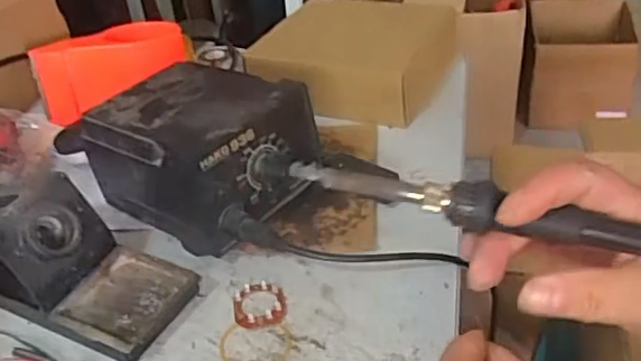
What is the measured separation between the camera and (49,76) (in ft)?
2.037

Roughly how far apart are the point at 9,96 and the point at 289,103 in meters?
0.344

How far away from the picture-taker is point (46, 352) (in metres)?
0.413

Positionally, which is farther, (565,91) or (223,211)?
(565,91)

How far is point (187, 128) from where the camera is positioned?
445 millimetres

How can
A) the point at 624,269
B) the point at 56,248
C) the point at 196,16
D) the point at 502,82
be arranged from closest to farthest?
the point at 624,269
the point at 56,248
the point at 502,82
the point at 196,16

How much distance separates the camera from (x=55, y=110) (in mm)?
639

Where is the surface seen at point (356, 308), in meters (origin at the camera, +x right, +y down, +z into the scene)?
(0.023, 0.081, 0.418)

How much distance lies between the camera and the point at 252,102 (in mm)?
456

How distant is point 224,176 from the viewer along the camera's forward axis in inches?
17.30

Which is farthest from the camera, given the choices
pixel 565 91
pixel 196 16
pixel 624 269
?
pixel 196 16

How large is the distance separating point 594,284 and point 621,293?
11 millimetres

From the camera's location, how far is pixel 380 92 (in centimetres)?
58.7

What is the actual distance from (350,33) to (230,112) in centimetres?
19.7

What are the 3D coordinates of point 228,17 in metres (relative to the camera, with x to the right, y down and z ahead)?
(-0.344, -0.606, 2.476)

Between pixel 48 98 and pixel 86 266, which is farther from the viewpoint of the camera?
pixel 48 98

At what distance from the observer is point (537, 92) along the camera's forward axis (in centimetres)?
186.6

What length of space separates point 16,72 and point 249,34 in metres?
1.952

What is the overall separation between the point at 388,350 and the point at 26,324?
23.7 centimetres

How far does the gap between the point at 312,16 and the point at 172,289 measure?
33.5cm

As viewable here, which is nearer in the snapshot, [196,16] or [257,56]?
[257,56]

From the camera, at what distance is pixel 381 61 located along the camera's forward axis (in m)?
0.569

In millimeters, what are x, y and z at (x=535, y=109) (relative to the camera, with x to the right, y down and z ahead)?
(611, -203, 1895)
